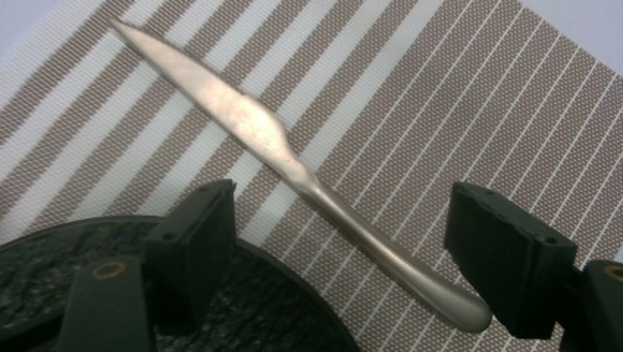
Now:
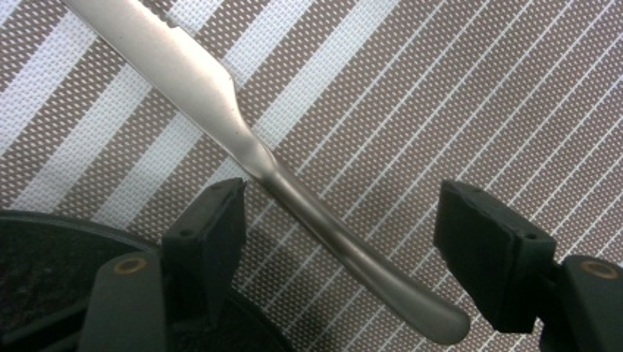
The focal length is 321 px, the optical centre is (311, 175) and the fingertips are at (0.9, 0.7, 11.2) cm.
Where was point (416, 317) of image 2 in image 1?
[443, 307]
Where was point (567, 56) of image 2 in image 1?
[548, 99]
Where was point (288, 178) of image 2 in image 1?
[327, 193]
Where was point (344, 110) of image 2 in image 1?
[364, 142]
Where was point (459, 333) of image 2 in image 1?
[482, 320]
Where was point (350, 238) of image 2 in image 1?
[378, 239]
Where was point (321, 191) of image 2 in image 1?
[352, 203]
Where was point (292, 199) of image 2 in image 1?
[330, 209]
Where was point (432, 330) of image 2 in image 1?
[458, 318]
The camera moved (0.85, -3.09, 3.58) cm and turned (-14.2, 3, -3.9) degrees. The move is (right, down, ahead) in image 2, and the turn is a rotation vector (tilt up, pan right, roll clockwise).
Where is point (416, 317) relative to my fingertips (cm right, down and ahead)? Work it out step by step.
In image 1: (443, 307)
Lens distortion: small
Without the rotation = (443, 307) rotated by (14.2, -3, 3.9) degrees = (410, 227)
Shift in y = 227 - 317 = -90 px
Pixels from centre = 227 - 175 = 52 px
Depth = (focal length × move down - pixels from centre × move ahead) / shift = (321 × (-3.09) - 52 × 3.58) / (-90) = (-991.89 - 186.16) / (-90) = -1178.05 / (-90) = 13.1 cm
Right of the camera = (x - centre x) × depth / focal length = (416 - 311) × 13.1 / 321 = 4.3 cm
Down from the camera = (y - centre y) × depth / focal length = (317 - 175) × 13.1 / 321 = 5.8 cm
Offset = (right, down, depth) - fingertips = (4.3, 5.8, 13.1) - (0.9, 0.7, 11.2) = (3.4, 5.1, 1.9) cm
Between the fingers? no
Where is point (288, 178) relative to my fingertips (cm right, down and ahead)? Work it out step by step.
In image 1: (327, 193)
Lens distortion: small
Without the rotation = (327, 193) rotated by (14.2, -3, 3.9) degrees = (312, 113)
Shift in y = 113 - 178 = -65 px
Pixels from centre = 113 - 175 = -62 px
Depth = (focal length × move down - pixels from centre × move ahead) / shift = (321 × (-3.09) - (-62) × 3.58) / (-65) = (-991.89 - (-221.96)) / (-65) = -769.93 / (-65) = 11.8 cm
Right of the camera = (x - centre x) × depth / focal length = (288 - 311) × 11.8 / 321 = -0.8 cm
Down from the camera = (y - centre y) × depth / focal length = (178 - 175) × 11.8 / 321 = 0.1 cm
Offset = (right, down, depth) - fingertips = (-0.8, 0.1, 11.8) - (0.9, 0.7, 11.2) = (-1.7, -0.6, 0.6) cm
Between the fingers? maybe
